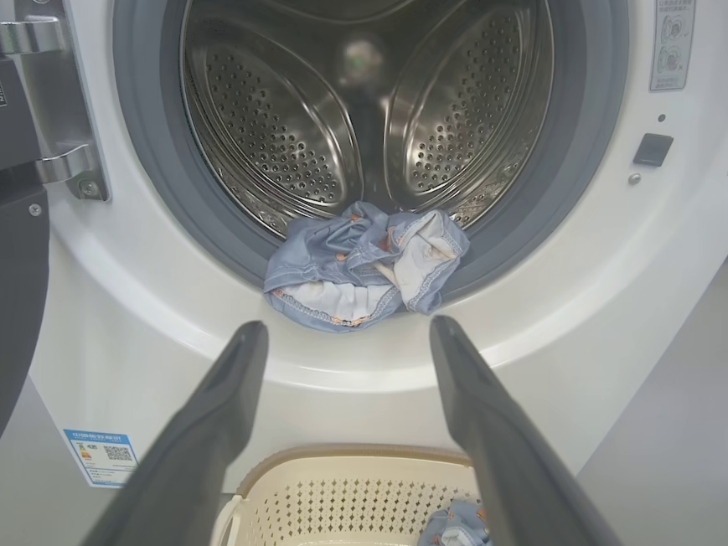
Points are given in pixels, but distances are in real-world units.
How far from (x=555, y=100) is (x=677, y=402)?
0.923 m

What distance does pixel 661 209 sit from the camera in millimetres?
304

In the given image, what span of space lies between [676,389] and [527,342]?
83.2cm

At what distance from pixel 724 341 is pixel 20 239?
1.542 meters

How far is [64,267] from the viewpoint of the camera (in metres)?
0.306

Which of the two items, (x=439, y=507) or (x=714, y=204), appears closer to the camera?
(x=714, y=204)

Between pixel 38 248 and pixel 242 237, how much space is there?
0.435ft

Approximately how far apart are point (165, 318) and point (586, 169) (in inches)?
13.56

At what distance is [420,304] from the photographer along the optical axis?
34.0 centimetres

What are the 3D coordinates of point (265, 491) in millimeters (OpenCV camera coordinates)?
(-104, 233, 428)

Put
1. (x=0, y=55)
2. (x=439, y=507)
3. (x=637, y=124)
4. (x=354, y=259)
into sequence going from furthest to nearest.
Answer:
(x=439, y=507) → (x=354, y=259) → (x=637, y=124) → (x=0, y=55)

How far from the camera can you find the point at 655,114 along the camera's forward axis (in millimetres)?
274

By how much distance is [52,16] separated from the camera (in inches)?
9.10

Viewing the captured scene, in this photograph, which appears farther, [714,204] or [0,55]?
[714,204]

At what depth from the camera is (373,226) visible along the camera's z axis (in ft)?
1.200

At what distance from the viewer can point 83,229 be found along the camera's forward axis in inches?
11.94

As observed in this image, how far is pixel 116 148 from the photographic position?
27.7 cm

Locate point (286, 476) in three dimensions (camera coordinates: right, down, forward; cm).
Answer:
(-8.3, 22.0, 43.8)

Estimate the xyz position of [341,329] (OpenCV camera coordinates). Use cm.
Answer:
(-1.8, 4.6, 33.6)

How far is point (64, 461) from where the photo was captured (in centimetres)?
45.9

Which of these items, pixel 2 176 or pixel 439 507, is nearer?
pixel 2 176

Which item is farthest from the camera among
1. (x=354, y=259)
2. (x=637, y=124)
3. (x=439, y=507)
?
(x=439, y=507)

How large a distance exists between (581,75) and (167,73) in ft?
0.885
